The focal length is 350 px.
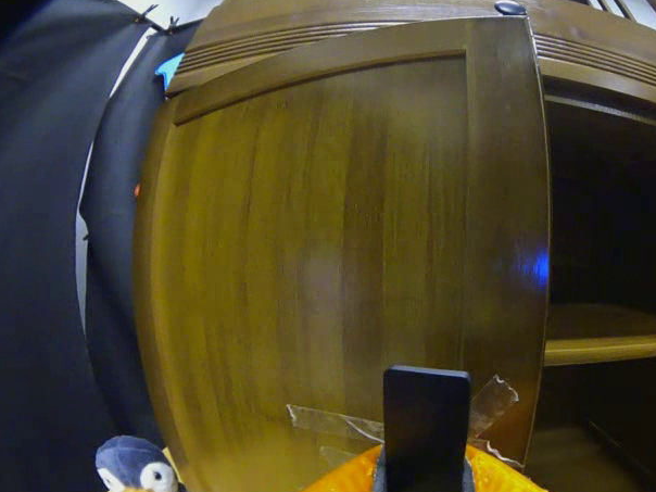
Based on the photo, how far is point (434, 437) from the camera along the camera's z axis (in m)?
0.09

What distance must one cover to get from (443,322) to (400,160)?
0.08 metres

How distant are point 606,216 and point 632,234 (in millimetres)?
85

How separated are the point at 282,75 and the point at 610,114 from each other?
0.748ft

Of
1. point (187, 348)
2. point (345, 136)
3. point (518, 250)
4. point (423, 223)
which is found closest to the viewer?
point (518, 250)

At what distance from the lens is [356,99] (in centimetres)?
15.6

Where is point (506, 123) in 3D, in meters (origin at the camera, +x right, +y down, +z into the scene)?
(0.068, -0.061, 0.122)

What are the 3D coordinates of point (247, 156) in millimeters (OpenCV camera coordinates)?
(-48, -57, 187)

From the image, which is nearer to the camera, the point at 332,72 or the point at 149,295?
the point at 332,72

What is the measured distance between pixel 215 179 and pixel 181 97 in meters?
0.10

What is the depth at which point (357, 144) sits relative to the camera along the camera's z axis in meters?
0.15

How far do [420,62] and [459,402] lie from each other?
0.16 metres

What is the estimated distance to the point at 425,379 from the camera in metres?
0.10

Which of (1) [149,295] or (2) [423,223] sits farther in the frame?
(1) [149,295]

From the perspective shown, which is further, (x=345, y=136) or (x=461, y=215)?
(x=345, y=136)

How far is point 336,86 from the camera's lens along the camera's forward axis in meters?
0.16

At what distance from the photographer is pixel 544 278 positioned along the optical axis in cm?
11.0

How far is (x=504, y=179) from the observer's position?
0.397ft

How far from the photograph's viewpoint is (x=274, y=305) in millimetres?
174

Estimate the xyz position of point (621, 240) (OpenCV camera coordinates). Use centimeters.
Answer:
(41.0, -2.7, 36.6)

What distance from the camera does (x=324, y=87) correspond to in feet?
0.54

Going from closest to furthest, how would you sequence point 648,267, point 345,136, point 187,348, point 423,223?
point 423,223
point 345,136
point 187,348
point 648,267

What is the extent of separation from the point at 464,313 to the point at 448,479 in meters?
0.07
